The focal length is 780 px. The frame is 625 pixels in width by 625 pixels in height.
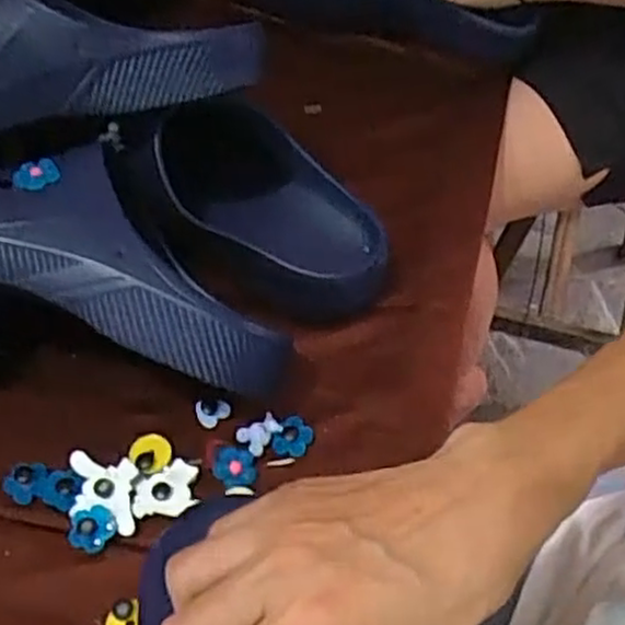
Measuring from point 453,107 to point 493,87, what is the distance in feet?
0.136

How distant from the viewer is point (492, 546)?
0.257 m

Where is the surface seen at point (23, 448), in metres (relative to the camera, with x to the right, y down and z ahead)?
(-0.179, 0.084, 0.491)

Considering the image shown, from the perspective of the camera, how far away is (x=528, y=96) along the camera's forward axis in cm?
69.6

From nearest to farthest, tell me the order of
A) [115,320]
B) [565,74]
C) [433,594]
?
[433,594]
[115,320]
[565,74]

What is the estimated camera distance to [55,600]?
16.72 inches

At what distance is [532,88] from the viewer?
0.698m

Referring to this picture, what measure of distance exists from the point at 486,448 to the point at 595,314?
1154mm

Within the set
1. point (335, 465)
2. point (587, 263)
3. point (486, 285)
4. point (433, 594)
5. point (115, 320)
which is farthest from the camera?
point (587, 263)

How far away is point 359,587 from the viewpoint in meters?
0.243

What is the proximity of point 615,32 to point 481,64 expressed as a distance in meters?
0.117

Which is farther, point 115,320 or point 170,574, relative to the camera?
point 115,320

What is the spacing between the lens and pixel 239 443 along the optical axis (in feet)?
1.555

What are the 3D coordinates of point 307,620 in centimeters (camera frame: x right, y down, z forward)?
(-0.2, 9.3, 23.8)

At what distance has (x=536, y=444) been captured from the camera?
0.283m

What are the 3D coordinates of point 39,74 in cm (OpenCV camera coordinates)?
(-16.0, -14.0, 46.6)

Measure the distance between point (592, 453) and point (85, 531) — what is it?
28.3 centimetres

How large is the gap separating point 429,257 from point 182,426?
0.205m

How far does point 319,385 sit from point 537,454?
23.7cm

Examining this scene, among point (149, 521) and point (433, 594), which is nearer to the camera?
point (433, 594)

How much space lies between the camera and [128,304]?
1.406ft

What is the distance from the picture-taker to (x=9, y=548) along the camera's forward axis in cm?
44.5
